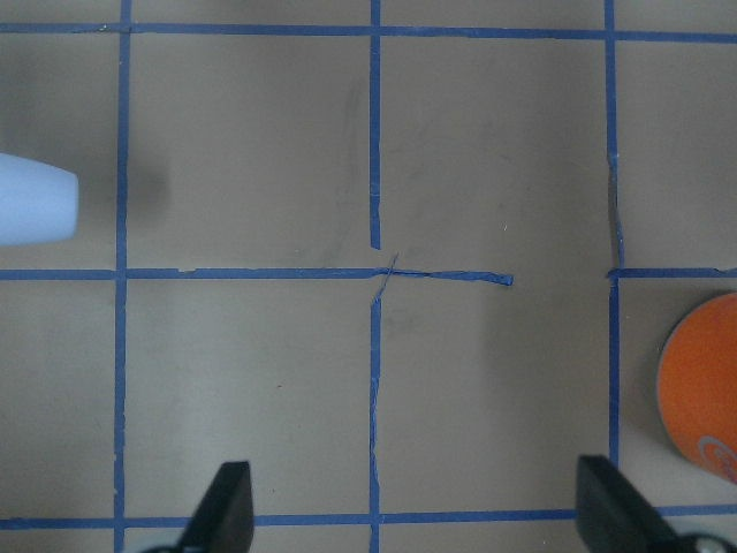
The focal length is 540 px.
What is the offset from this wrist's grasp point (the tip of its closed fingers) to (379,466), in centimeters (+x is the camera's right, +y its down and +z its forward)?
(-0.3, 12.5, 36.0)

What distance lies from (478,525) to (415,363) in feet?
0.562

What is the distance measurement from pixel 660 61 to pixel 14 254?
2.163ft

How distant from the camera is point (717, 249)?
1.755ft

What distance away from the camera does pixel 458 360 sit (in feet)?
1.719

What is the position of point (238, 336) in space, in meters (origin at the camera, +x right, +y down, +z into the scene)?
(-0.126, 0.056, 0.515)

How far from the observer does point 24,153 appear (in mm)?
508

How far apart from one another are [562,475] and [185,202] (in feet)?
1.490

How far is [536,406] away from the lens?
52.7 cm

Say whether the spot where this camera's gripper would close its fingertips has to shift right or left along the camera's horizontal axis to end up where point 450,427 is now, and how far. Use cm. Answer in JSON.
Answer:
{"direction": "right", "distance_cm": 6.7}

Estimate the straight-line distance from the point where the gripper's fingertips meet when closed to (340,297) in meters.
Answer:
0.363

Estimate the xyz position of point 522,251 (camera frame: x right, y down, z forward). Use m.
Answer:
(0.150, -0.026, 0.527)

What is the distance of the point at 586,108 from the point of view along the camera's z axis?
1.740 feet

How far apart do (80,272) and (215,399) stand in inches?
6.98

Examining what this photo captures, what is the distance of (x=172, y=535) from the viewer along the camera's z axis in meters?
0.512

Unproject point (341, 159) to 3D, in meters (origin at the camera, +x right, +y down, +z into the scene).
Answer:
(-0.028, -0.116, 0.520)

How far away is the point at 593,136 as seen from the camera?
0.531 m

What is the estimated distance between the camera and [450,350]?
0.523 metres

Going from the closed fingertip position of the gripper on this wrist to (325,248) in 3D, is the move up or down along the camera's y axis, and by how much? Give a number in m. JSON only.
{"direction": "up", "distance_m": 0.087}

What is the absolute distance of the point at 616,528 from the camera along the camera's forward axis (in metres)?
0.122

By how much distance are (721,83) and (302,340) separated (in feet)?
1.616

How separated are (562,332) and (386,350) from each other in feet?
0.575
